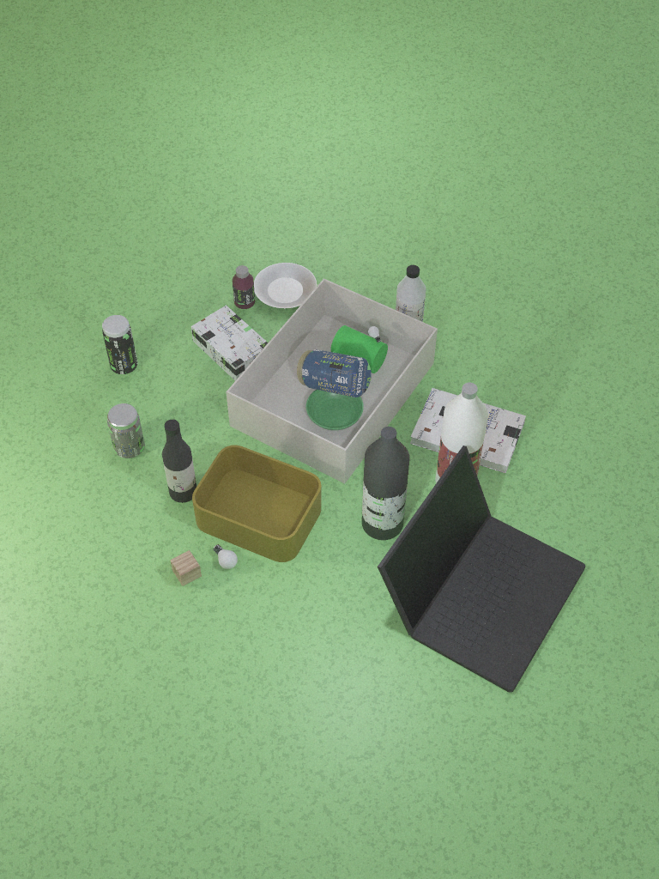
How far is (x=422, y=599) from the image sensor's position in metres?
2.295

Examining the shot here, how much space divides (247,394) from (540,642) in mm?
842

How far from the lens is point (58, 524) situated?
245.4 cm

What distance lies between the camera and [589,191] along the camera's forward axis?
308.3cm

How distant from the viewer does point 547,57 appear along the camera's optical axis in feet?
11.269

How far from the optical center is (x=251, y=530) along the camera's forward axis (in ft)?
7.692

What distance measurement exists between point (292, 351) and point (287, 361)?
30 mm

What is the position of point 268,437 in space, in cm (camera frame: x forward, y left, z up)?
(255.5, 13.4, 0.5)

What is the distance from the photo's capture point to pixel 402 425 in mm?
2614

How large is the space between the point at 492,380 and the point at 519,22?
1424 mm

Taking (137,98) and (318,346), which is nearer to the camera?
(318,346)

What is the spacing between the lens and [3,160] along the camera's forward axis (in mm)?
3156

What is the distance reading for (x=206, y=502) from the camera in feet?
8.135

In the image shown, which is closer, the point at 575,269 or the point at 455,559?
the point at 455,559

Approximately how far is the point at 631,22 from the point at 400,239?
1.196m

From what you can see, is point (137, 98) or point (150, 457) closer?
point (150, 457)

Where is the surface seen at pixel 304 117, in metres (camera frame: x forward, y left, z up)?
(3.268, 0.071, 0.900)
